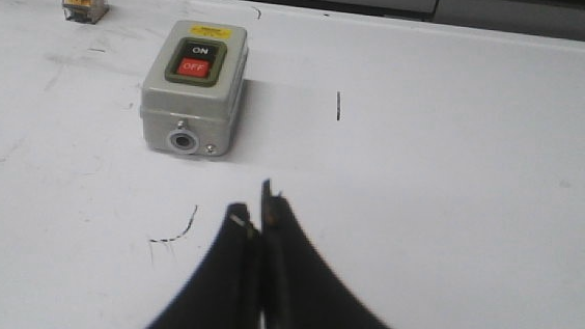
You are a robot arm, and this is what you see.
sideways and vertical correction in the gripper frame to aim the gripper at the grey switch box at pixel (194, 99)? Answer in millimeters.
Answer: It's 38 millimeters left and 37 millimeters down.
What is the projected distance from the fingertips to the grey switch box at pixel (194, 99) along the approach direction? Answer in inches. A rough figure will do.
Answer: 8 inches or so.
